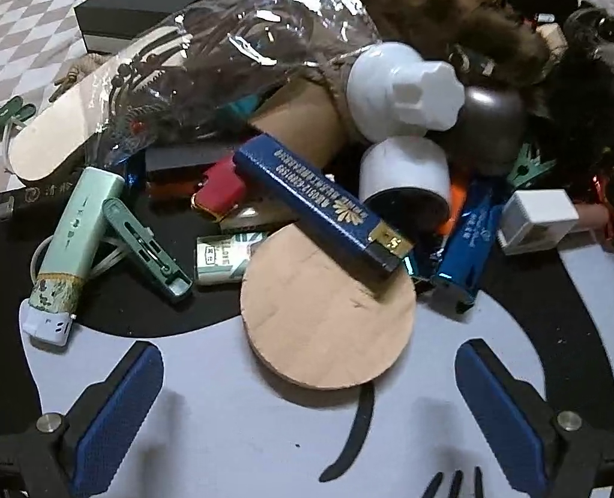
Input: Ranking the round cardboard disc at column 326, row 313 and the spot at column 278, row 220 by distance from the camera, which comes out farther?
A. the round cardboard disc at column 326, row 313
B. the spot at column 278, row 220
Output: B
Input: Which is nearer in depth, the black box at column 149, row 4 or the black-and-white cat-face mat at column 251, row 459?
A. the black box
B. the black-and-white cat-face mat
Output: B
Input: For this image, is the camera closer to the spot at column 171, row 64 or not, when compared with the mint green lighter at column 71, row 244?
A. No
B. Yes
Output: A
